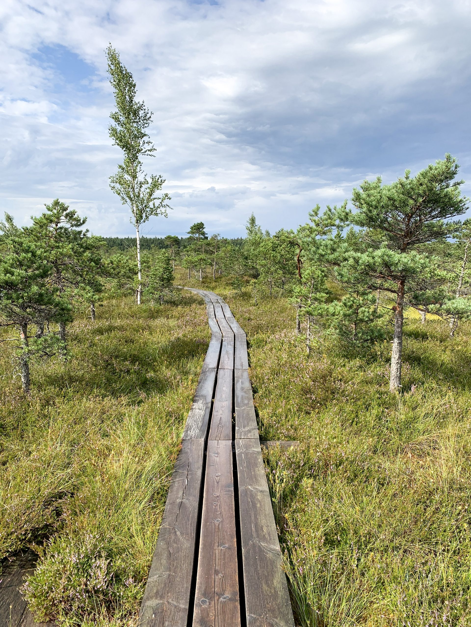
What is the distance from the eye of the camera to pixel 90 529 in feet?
9.79

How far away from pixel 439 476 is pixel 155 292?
16.3m

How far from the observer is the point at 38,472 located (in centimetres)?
372

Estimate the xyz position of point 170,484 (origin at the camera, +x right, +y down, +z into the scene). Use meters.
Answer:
(-0.84, 2.20, 3.71)

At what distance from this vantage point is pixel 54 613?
239 cm

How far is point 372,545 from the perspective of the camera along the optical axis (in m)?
2.93

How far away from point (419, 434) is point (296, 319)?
642cm

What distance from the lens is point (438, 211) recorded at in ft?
17.1

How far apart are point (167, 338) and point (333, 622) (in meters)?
9.09

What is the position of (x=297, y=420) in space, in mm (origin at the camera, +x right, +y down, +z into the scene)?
(1127, 1940, 5219)

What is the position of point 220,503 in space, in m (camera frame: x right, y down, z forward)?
(-0.18, 2.26, 3.42)

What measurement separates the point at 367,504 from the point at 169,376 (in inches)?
200

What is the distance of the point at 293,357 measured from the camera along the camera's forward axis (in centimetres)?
830

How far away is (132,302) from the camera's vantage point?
19.1 m

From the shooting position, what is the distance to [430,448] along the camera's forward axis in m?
4.64

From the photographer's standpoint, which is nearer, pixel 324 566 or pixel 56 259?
pixel 324 566

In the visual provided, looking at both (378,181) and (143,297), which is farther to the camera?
(143,297)

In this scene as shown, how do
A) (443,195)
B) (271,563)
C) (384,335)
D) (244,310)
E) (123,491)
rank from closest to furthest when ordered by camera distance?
(271,563), (123,491), (443,195), (384,335), (244,310)

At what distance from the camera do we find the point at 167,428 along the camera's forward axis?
199 inches

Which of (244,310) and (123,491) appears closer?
(123,491)

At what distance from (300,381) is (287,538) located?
358cm

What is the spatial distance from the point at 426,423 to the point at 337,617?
3845mm

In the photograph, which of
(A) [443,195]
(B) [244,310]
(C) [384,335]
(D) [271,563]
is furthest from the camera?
(B) [244,310]
